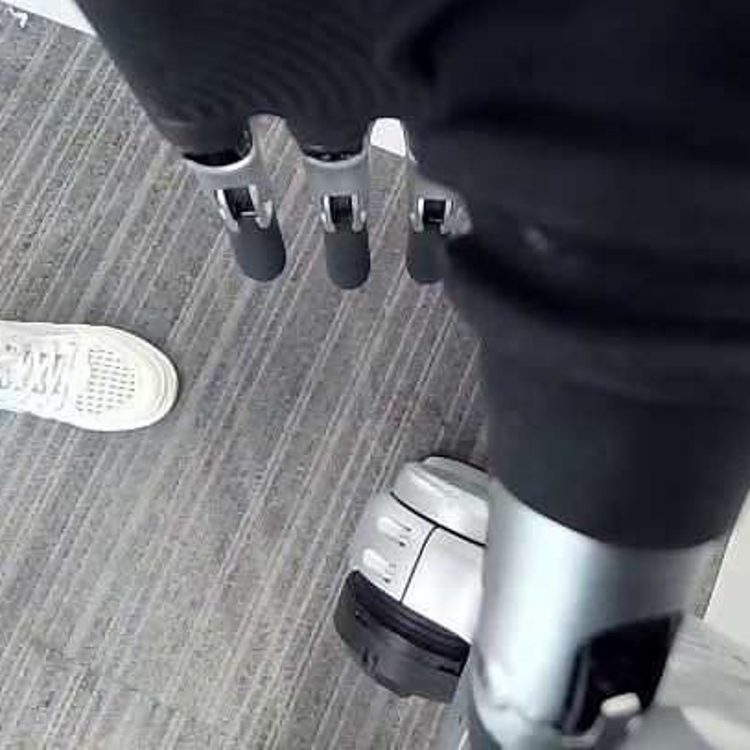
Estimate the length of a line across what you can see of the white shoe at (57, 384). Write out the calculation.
True size ≈ 9.2 cm
Edge pixels: (51, 417), (69, 325)
Apparent size = √((69 − 51)² + (417 − 325)²) = 94 px
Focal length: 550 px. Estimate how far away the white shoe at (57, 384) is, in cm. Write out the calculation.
Depth = focal length × true size / apparent size = 550 × 9.2 / 94 = 53.8 cm
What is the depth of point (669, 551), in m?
0.08
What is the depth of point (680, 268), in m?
0.07
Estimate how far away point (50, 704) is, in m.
0.54
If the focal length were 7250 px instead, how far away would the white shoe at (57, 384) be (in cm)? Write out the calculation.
Depth = focal length × true size / apparent size = 7250 × 9.2 / 94 = 709.6 cm
